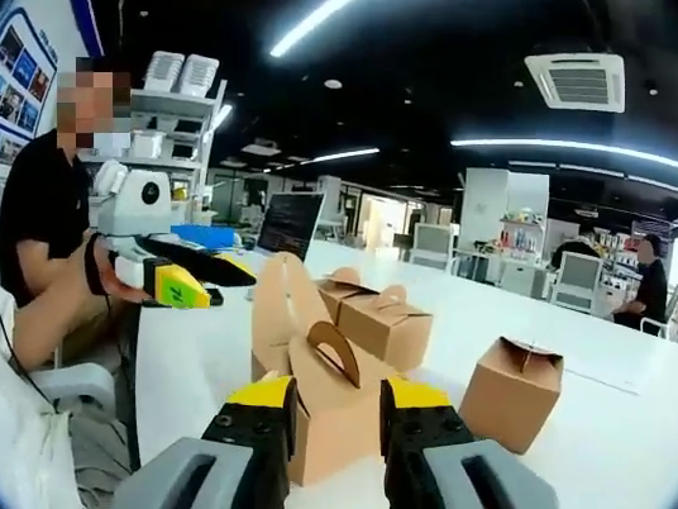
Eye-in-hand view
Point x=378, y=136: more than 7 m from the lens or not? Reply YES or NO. NO
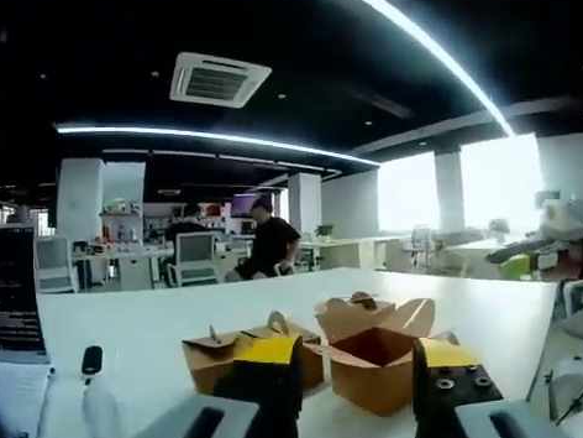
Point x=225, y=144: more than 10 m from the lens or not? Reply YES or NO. NO
